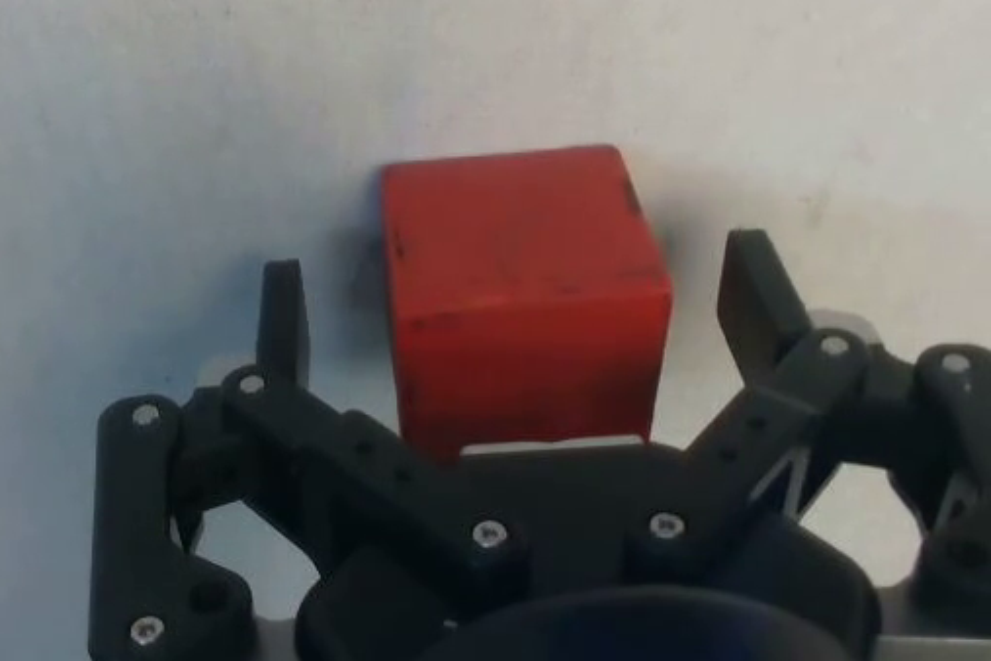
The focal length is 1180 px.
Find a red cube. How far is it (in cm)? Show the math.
Position in the image: (528, 282)
Endpoints: (391, 315), (669, 289)
Size in the image = √((669 − 391)² + (315 − 289)²) = 279 px
True size ≈ 5.0 cm
Depth = focal length × true size ÷ size in the image = 1180 × 5.0 ÷ 279 = 21.1 cm
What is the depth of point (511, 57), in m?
0.234
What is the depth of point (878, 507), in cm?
33.6
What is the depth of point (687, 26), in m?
0.232
